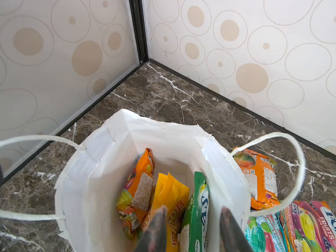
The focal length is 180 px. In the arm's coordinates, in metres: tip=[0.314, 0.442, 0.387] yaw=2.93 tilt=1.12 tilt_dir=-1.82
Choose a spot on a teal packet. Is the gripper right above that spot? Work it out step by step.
Teal packet: at (263, 238)
Spot straight below the gripper: (180, 249)
Gap right in the picture ≈ 0.181 m
Gap up in the picture ≈ 0.021 m
Picture right, in the arm's axes = (cos(yaw), sin(yaw)) = (cos(2.93), sin(2.93)) = (-0.978, 0.210)
Picture up, in the arm's axes = (-sin(yaw), cos(yaw)) = (-0.210, -0.978)
Move = gap right · picture right + gap up · picture up = 0.181 · (-0.978, 0.210) + 0.021 · (-0.210, -0.978) = (-0.181, 0.017) m
Goal = tip + move = (0.314, 0.442) + (-0.181, 0.017) = (0.133, 0.459) m
Length of the move = √((-0.181)² + 0.017²) = 0.182 m
Lined up (within 0.02 m)? 0.182 ≥ 0.02, so no
